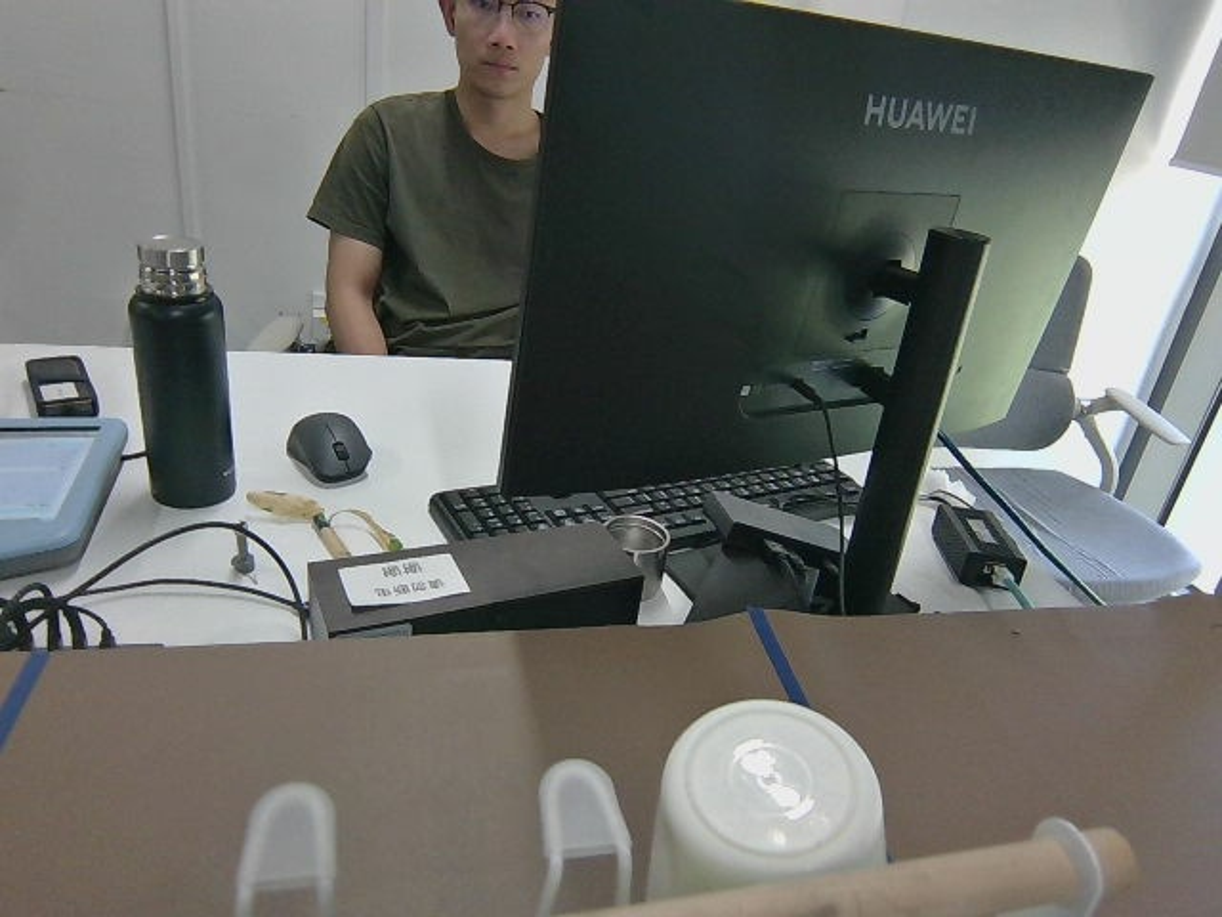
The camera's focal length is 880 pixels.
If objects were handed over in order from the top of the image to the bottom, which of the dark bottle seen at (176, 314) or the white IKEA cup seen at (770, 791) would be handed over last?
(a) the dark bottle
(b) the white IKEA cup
(b)
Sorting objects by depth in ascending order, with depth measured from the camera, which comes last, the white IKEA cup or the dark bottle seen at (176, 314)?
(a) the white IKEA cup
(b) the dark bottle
(b)
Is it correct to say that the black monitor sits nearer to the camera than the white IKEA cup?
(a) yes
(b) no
(b)
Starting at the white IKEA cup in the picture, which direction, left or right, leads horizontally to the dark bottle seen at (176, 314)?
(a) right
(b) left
(b)
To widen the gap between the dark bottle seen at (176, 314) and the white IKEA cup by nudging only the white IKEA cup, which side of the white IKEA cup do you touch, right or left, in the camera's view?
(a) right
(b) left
(b)
